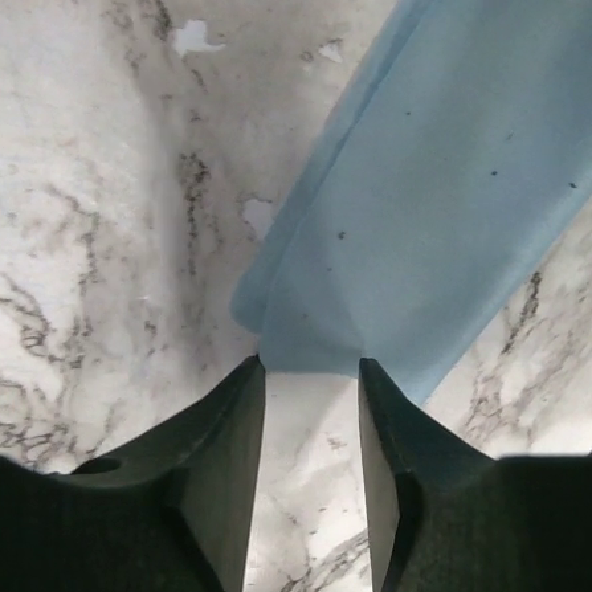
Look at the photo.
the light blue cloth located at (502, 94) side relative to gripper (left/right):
Right
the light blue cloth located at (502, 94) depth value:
119 mm
